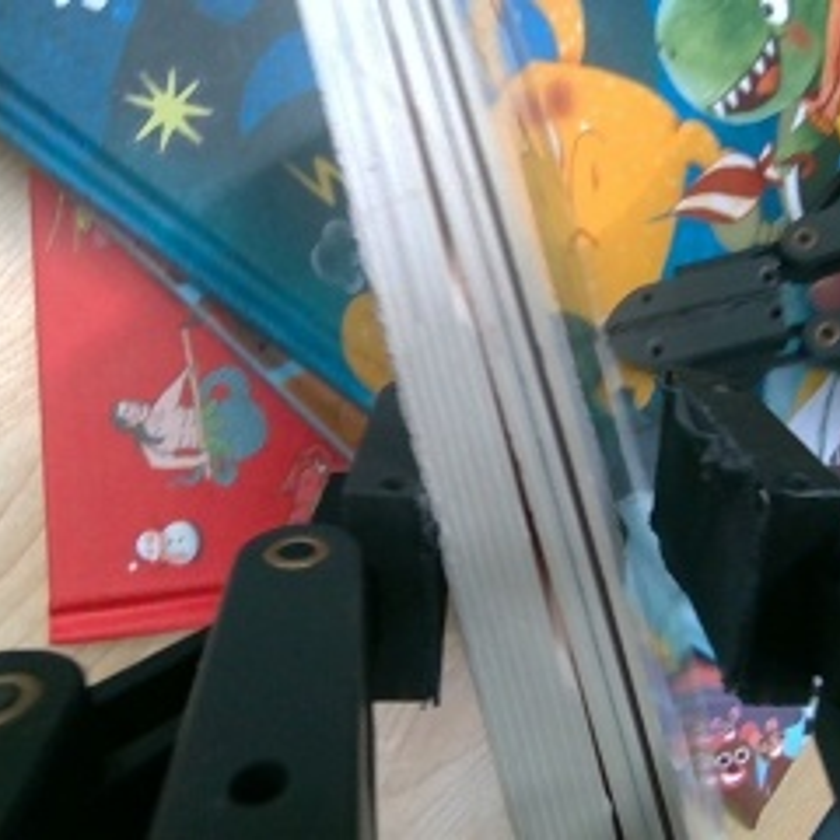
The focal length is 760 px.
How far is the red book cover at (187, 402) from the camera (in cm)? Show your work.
Actual span: about 5.1 cm
Edge pixels: (44, 409), (281, 399)
Span in the image = sqrt((281 - 44)^2 + (409 - 399)^2) = 237 px
Distance = focal length * actual span / span in the image = 760 * 5.1 / 237 = 16.4 cm
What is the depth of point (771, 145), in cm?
21.8
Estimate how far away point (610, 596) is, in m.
0.074
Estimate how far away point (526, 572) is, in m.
0.075
